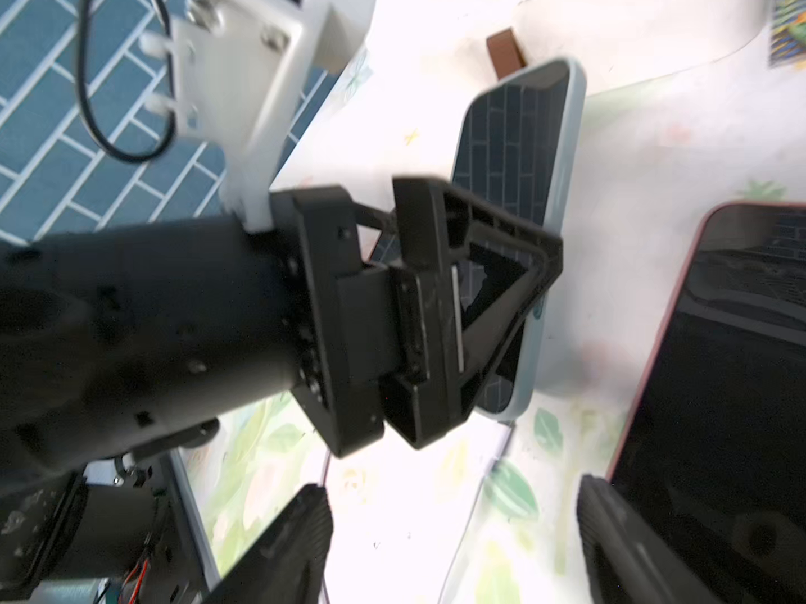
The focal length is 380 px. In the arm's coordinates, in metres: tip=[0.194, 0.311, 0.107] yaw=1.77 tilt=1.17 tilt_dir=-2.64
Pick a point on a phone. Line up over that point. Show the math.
Phone: at (759, 462)
Spot straight below the gripper: (574, 525)
Error right in the picture ≈ 0.070 m
Error up in the picture ≈ 0.014 m
Picture right, in the arm's axes = (cos(yaw), sin(yaw)) = (cos(1.77), sin(1.77)) = (-0.198, 0.980)
Picture up, in the arm's axes = (-sin(yaw), cos(yaw)) = (-0.980, -0.198)
Move = error right * picture right + error up * picture up = 0.070 * (-0.198, 0.980) + 0.014 * (-0.980, -0.198) = (-0.028, 0.066) m
Target = tip + move = (0.194, 0.311) + (-0.028, 0.066) = (0.166, 0.377) m
Distance to move = sqrt((-0.028)^2 + 0.066^2) = 0.072 m
Lined up before the move (within 0.02 m)? 0.072 >= 0.02, so no
